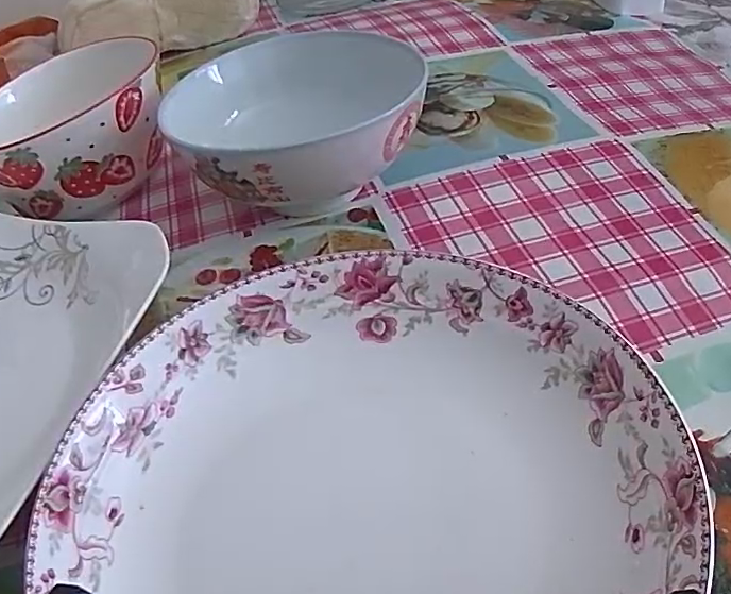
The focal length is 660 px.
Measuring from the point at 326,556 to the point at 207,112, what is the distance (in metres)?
0.205

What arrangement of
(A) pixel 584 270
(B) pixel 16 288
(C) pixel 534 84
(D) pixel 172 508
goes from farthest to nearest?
1. (C) pixel 534 84
2. (B) pixel 16 288
3. (A) pixel 584 270
4. (D) pixel 172 508

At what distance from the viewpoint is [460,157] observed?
30.2 centimetres

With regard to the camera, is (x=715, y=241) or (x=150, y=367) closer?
(x=150, y=367)

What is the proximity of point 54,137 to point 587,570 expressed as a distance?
0.264 meters

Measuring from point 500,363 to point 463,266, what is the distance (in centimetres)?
3.3

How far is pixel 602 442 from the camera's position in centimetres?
17.2

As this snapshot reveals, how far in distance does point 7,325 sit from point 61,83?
0.161 metres

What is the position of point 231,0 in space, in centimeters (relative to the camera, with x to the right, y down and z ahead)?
(-9.5, -21.7, 43.2)

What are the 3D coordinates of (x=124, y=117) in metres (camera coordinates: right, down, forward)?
(-0.110, -0.086, 0.280)

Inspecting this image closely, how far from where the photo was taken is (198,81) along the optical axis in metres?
0.286

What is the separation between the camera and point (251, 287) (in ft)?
0.694

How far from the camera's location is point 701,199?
0.868 feet

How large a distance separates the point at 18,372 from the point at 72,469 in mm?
82

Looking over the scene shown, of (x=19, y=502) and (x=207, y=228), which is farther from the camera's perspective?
(x=207, y=228)

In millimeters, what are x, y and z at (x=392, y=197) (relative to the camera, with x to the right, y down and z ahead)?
(12, -44, 286)

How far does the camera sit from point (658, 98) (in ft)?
1.090

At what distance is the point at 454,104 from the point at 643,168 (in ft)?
0.351

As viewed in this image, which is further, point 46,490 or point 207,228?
point 207,228

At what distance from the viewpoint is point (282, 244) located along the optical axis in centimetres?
27.1

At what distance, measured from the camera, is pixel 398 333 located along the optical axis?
0.700 feet

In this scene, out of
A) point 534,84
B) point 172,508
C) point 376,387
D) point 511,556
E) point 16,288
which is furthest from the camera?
point 534,84

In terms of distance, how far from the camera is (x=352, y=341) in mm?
215
